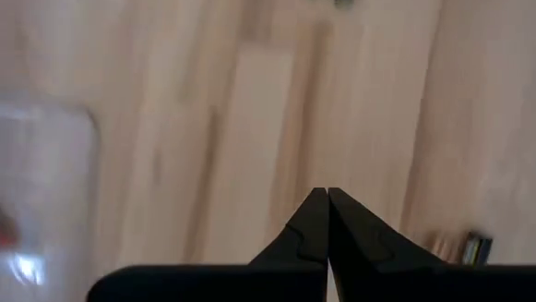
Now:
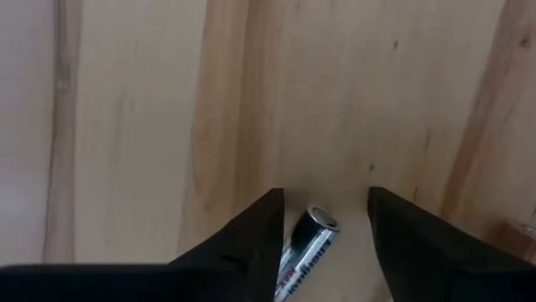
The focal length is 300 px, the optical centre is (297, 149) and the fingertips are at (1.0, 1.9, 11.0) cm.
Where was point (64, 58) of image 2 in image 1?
[213, 152]
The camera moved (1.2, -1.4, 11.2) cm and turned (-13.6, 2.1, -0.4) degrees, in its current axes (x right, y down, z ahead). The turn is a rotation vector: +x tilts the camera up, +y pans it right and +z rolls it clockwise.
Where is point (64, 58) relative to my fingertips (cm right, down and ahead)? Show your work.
Same point in image 1: (213, 152)
Lens distortion: small
With the camera's turn undone = (213, 152) rotated by (13.6, -2.1, 0.4) degrees = (199, 79)
Disparity in x = 199 − 64 = 135 px
Pixels from centre = 199 − 297 = -98 px
Depth = (focal length × move right − pixels from centre × move ahead) ÷ disparity = (300 × 1.2 − (-98) × 11.2) ÷ 135 = (360 − (-1097.6)) ÷ 135 = 1457.6 ÷ 135 = 10.8 cm
Right of the camera = (x − centre x) × depth ÷ focal length = (64 − 297) × 10.8 ÷ 300 = -8.4 cm
Down from the camera = (y − centre y) × depth ÷ focal length = (58 − 149) × 10.8 ÷ 300 = -3.3 cm
Offset = (right, down, depth) − fingertips = (-8.4, -3.3, 10.8) − (1.0, 1.9, 11.0) = (-9.4, -5.2, -0.2) cm
If I closed now, would that point be between the fingertips? no
